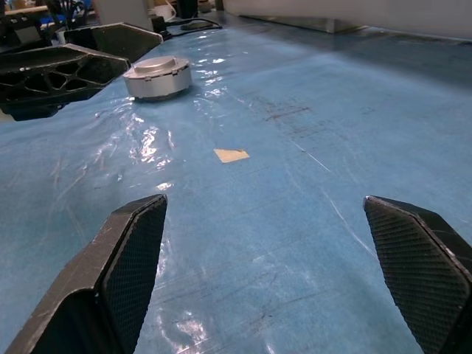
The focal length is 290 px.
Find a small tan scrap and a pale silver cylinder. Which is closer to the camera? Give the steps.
Small tan scrap: pixel (230, 155), depth ≈ 25.5 cm
Pale silver cylinder: pixel (156, 77), depth ≈ 36.1 cm
Comparison: 25.5 < 36.1
Answer: small tan scrap
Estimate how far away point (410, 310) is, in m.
0.076
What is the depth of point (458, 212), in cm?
17.1
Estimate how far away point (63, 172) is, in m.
0.269
